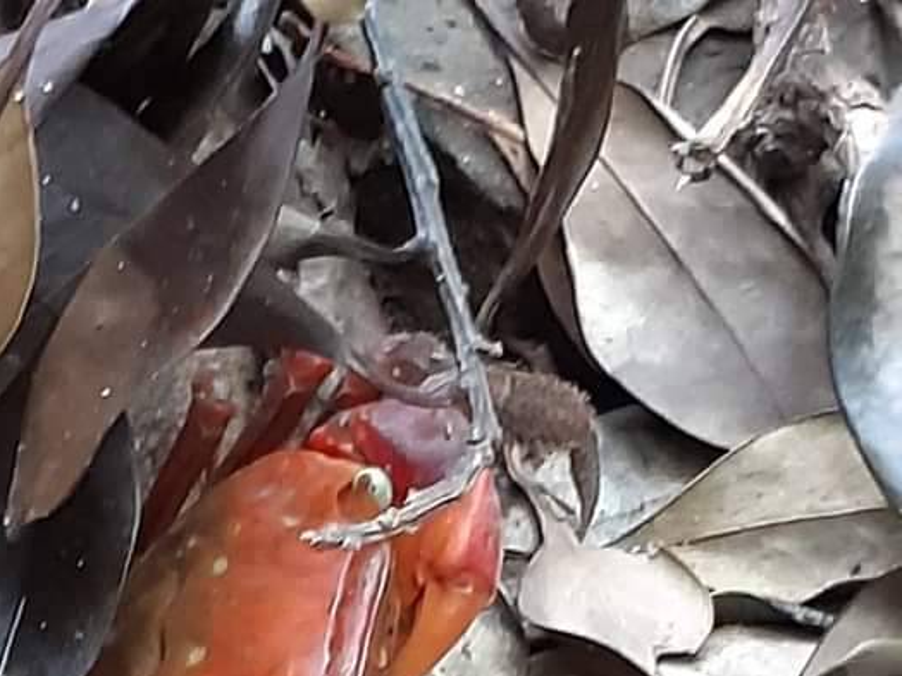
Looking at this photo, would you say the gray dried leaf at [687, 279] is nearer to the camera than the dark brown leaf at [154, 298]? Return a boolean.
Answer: false
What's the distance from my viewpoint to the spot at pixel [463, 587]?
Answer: 0.340 m
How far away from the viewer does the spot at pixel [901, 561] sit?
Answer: 0.350 m
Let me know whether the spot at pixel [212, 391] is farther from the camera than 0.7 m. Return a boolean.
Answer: false
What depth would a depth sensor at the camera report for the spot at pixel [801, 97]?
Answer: 0.369 m
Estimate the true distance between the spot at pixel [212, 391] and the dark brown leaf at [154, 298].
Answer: 0.051 m
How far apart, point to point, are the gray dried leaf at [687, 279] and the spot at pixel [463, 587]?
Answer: 0.048 m
